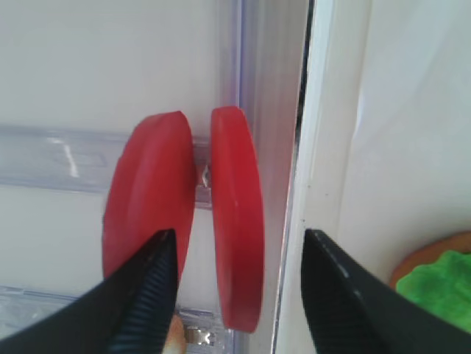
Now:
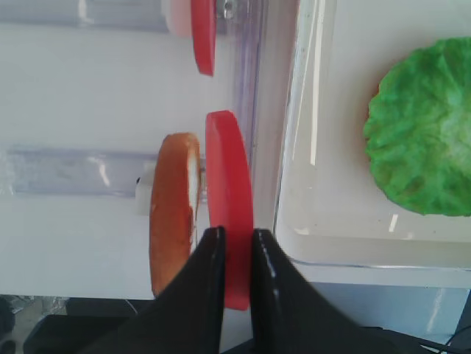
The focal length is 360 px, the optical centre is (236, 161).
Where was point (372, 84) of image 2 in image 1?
[393, 262]
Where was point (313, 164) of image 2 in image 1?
hidden
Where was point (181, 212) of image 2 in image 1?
moved
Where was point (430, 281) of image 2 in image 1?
out of view
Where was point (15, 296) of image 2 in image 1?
out of view
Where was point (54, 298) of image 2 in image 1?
out of view
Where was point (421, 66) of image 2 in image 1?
[453, 272]
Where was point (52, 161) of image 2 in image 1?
[38, 302]
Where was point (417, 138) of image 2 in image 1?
hidden
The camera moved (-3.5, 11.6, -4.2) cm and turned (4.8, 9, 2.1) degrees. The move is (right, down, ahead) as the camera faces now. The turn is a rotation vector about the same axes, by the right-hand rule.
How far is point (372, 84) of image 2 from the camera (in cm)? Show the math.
Same point in image 1: (393, 262)
Lens distortion: small
With the camera's turn undone = (393, 262) rotated by (-4.8, -9, -2.1) degrees = (337, 284)
Shift in y = 284 − 84 = 200 px
Pixels from centre = 284 − 161 = 123 px
Depth = (focal length × move down − pixels from centre × move ahead) ÷ shift = (360 × 11.6 − 123 × (-4.2)) ÷ 200 = (4176 − (-516.6)) ÷ 200 = 4692.6 ÷ 200 = 23.5 cm
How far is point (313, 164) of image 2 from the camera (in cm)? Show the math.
Same point in image 1: hidden, so can't triangulate
Depth ≈ 25.6 cm
